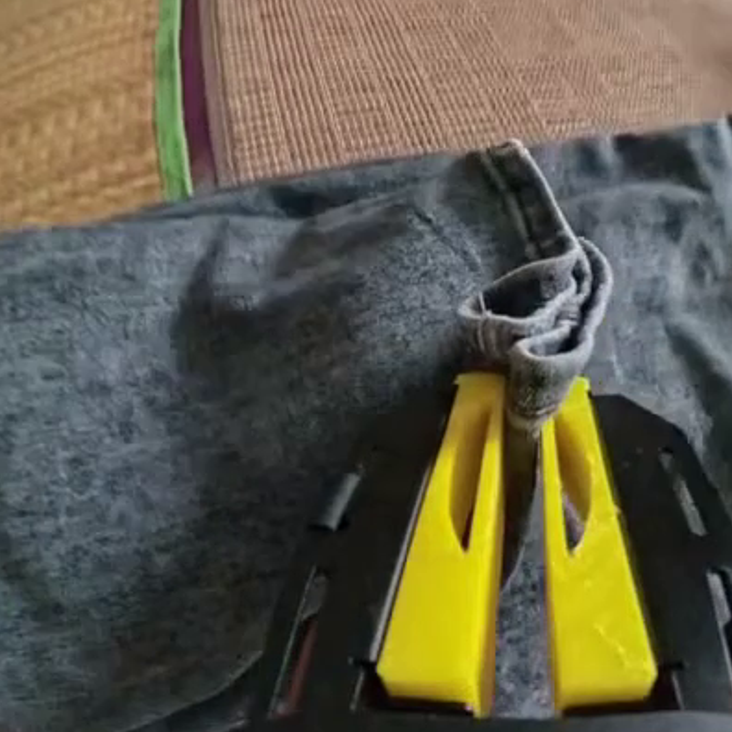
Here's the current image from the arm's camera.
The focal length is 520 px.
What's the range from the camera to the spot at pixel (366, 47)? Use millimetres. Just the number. 316
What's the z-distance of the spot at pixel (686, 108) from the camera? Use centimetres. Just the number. 31
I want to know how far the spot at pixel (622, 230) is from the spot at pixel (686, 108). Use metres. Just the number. 0.16
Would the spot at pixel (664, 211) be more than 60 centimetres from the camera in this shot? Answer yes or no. No.
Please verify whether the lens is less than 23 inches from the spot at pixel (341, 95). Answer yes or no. Yes.
